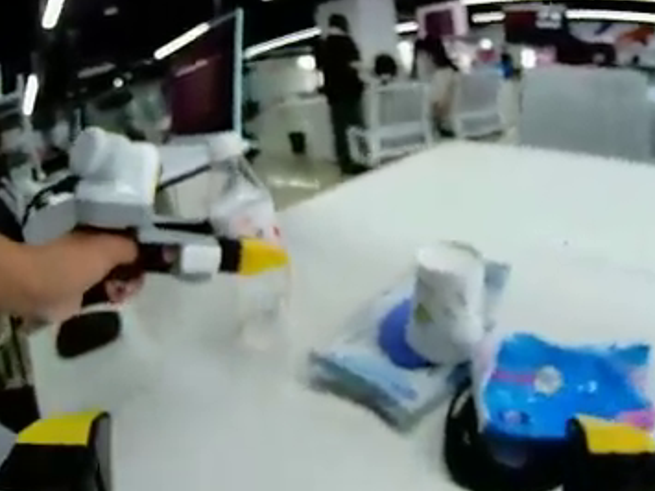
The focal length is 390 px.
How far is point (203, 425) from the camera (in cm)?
28.7
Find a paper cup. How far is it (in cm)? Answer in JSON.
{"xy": [443, 329], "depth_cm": 29.1}
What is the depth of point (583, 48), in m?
1.729
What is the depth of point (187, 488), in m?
0.229
